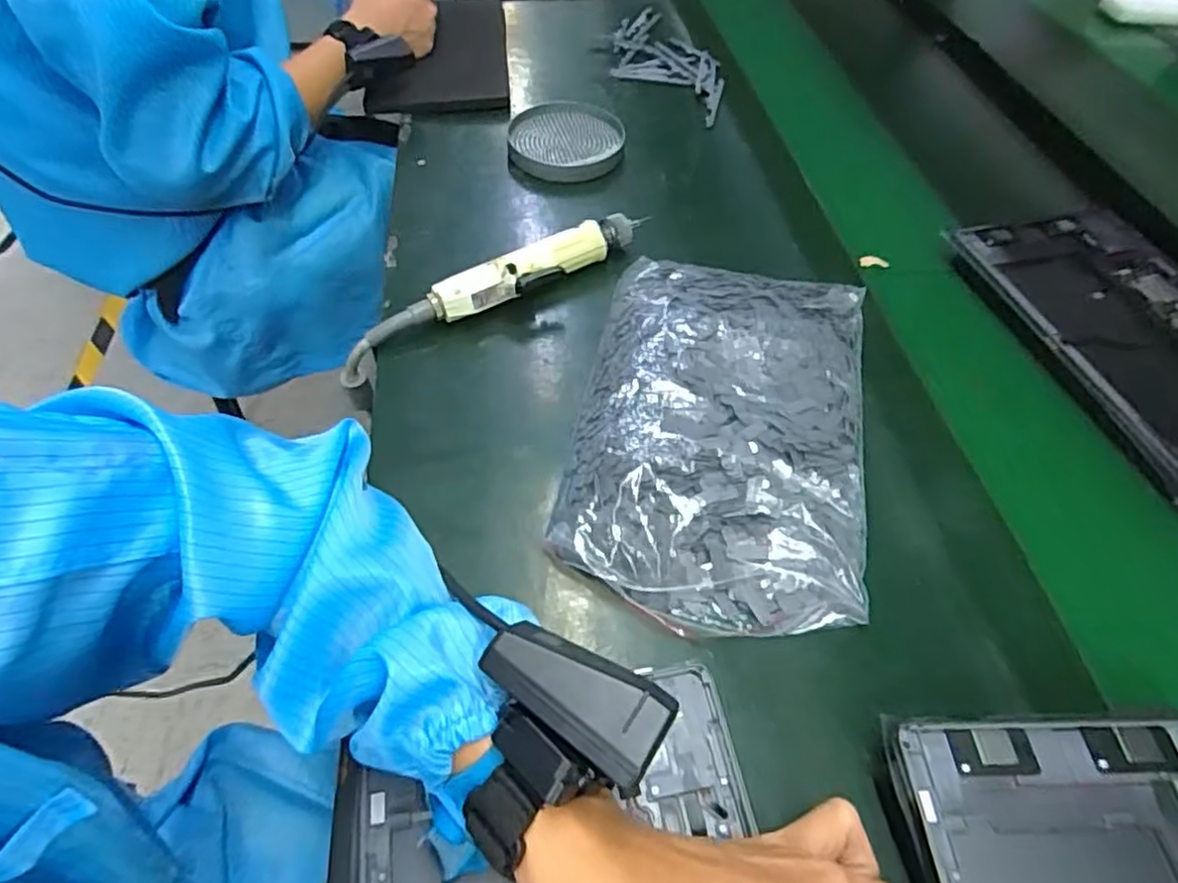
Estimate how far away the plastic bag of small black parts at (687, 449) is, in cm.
44.4
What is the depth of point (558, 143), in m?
0.659
